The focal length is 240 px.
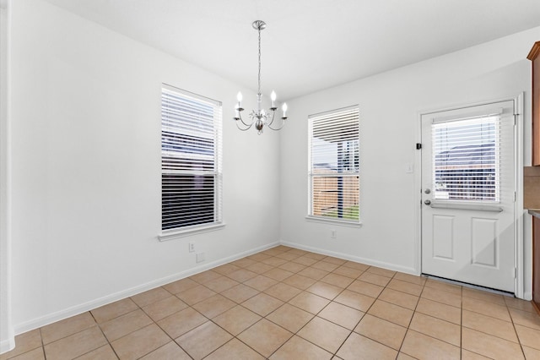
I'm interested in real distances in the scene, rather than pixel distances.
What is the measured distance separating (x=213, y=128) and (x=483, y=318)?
3.72 meters

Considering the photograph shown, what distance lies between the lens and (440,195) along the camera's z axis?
3070 millimetres

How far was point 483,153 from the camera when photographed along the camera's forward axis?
2779 mm

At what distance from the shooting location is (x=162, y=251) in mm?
2975

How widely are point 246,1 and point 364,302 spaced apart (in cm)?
308

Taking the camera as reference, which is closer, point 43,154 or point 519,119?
point 43,154

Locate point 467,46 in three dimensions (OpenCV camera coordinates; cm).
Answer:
(231, -155, 284)

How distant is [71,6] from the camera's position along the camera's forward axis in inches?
87.4

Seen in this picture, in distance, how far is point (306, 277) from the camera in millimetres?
3178

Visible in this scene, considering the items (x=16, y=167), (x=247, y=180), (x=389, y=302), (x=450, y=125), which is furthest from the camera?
(x=247, y=180)

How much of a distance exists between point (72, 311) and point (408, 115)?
4.38 m

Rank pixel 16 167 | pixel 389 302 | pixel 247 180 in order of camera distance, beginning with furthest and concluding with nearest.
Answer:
pixel 247 180 → pixel 389 302 → pixel 16 167

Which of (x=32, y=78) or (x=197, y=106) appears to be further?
(x=197, y=106)

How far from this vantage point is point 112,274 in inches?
100

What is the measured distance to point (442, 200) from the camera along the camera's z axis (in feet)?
10.0

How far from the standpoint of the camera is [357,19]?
2.37m

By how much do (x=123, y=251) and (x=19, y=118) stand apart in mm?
1506

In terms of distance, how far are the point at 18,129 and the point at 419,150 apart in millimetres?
4224

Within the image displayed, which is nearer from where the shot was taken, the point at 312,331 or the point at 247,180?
the point at 312,331

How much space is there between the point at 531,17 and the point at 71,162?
181 inches

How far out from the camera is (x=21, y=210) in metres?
2.04

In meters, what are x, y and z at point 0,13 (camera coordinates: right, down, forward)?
(-2.00, -1.23, 1.80)

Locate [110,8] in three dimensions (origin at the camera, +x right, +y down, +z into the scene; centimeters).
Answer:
(-146, -158, 223)
